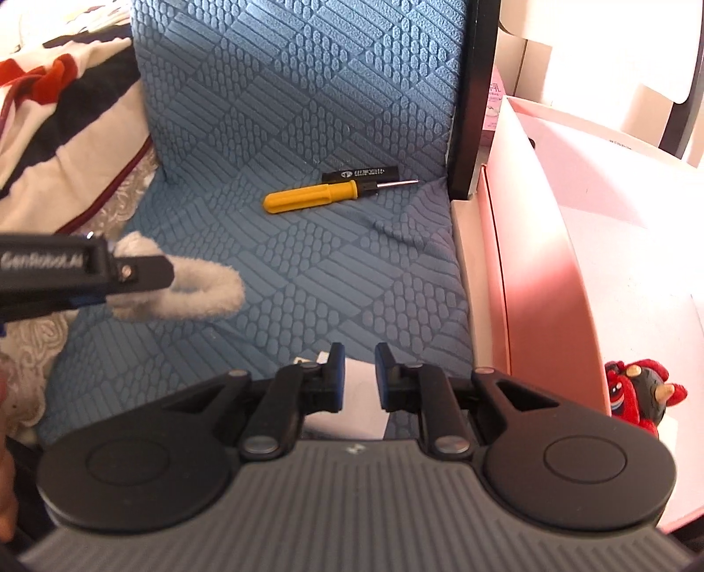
### Estimate the camera's range to the pink-and-white open box at [550, 264]. Round it.
16 cm

### Find the distance between the yellow-handled screwdriver at [308, 198] and the camera. Round it.
32 cm

### Distance of the point at [219, 58] from the lens? Round it.
27 cm

### Find the distance between the point at [316, 180] and the camera. Round it.
36 cm

### What is the distance between the camera and the point at [627, 262]? Round it.
28 cm

### From this vantage point, how far off is the point at [480, 45]? Round it.
23 cm

